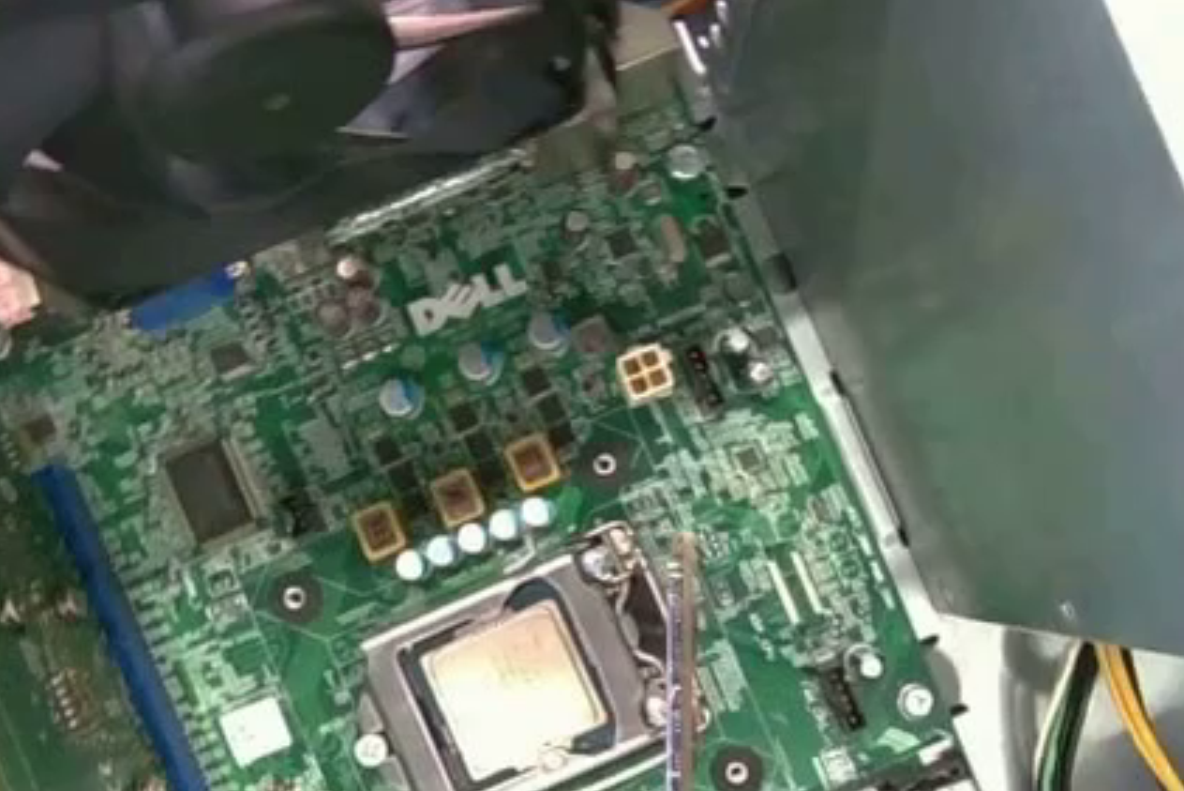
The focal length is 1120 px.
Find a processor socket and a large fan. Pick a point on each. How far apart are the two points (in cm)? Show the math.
Processor socket: at (507, 693), depth ~ 24.4 cm
Large fan: at (130, 68), depth ~ 14.0 cm
Difference across the image ~ 10.0 cm
Depth difference = 24.4 - 14.0 = 10.4 cm
Distance = sqrt(difference across the image**2 + depth difference**2) = sqrt(10.0**2 + 10.4**2) = 14.4 cm
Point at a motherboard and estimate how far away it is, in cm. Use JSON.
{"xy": [257, 575], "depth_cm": 25.0}
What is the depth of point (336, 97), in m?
0.16
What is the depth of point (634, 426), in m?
0.25
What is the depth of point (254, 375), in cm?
25.0
